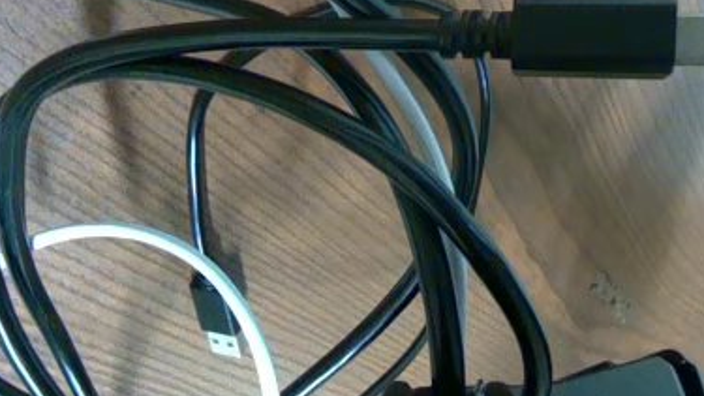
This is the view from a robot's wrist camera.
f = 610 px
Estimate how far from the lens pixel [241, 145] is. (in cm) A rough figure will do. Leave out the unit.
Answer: 21
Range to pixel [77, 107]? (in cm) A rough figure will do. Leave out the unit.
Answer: 18
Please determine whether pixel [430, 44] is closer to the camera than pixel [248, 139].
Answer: yes
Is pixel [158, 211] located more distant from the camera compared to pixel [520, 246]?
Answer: no
